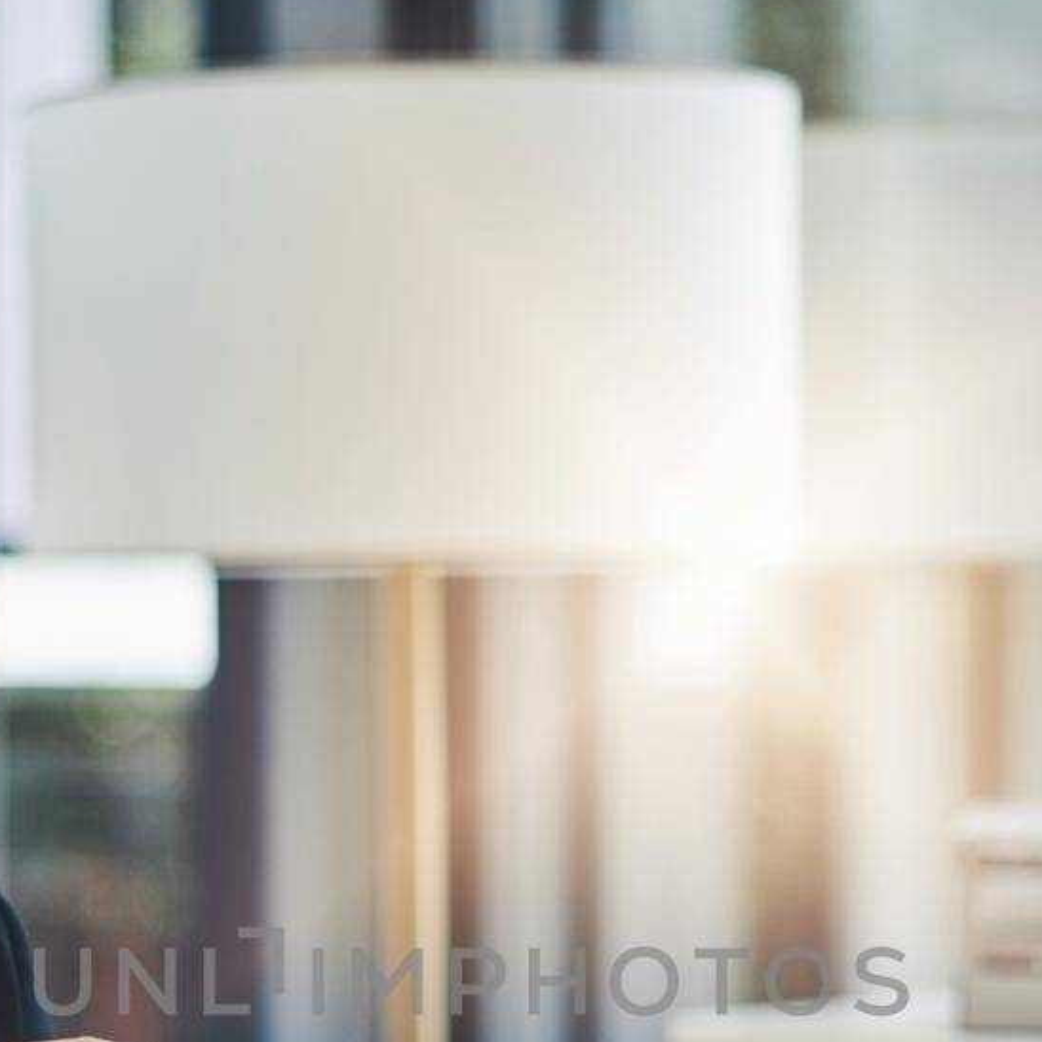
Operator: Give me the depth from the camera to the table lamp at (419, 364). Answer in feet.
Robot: roughly 9.1 feet
